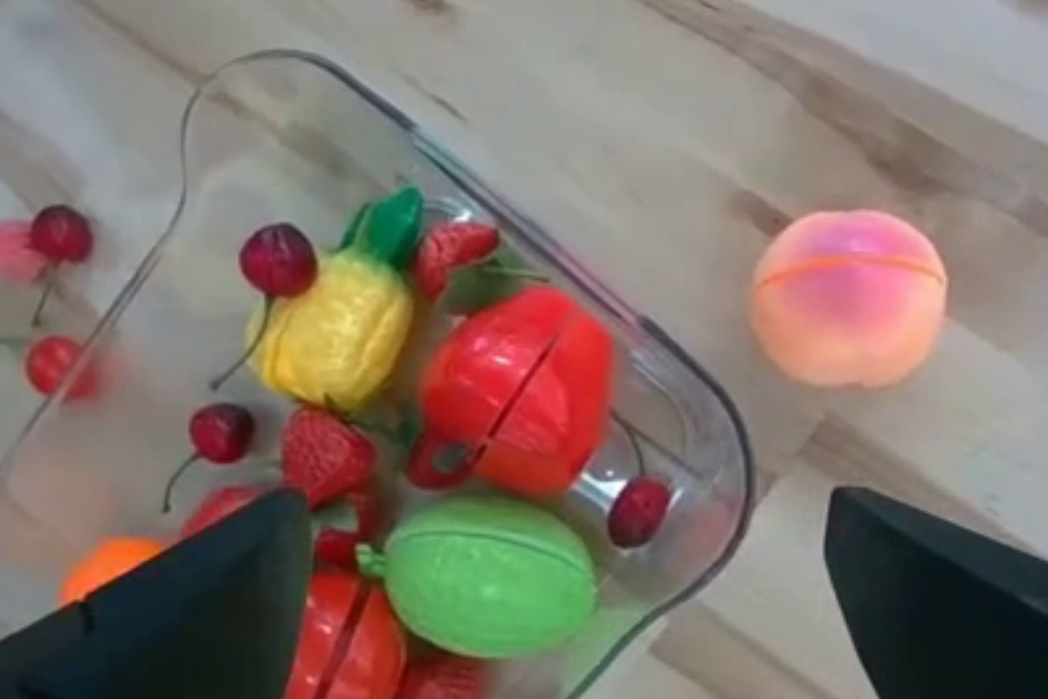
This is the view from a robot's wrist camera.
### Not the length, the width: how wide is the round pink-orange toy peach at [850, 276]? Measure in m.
0.052 m

